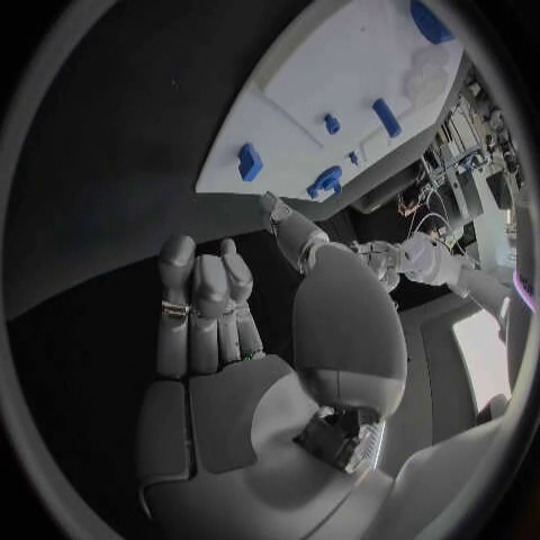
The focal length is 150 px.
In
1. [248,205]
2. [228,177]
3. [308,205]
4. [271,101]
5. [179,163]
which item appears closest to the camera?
[271,101]

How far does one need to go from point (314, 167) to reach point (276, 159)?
9.0 centimetres

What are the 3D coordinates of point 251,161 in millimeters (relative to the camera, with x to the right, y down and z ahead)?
(-14, -83, 132)

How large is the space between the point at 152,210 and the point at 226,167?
0.334 ft

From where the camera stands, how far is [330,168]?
25.0cm

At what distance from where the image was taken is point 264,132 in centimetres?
12.8

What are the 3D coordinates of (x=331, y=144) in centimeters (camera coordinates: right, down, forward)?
(9.4, -14.4, 17.9)

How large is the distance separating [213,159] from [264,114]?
0.061 metres

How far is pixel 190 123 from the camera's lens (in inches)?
3.61

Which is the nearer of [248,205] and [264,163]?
[264,163]

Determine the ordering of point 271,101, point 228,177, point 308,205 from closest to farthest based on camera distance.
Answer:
1. point 271,101
2. point 228,177
3. point 308,205

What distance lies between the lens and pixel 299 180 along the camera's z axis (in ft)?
0.831

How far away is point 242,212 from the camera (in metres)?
0.280

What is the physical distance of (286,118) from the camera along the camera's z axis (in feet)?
0.393

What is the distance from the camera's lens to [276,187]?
0.795ft

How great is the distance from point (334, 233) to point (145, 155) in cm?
205.9

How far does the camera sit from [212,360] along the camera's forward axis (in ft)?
0.277

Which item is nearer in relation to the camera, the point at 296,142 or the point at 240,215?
the point at 296,142

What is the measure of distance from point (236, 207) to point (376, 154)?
1.042 feet

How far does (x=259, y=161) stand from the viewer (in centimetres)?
13.5

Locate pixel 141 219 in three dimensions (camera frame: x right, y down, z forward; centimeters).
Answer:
(-15.8, -5.0, 14.9)

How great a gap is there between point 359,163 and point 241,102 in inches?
12.04

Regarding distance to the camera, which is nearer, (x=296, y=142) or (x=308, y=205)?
(x=296, y=142)
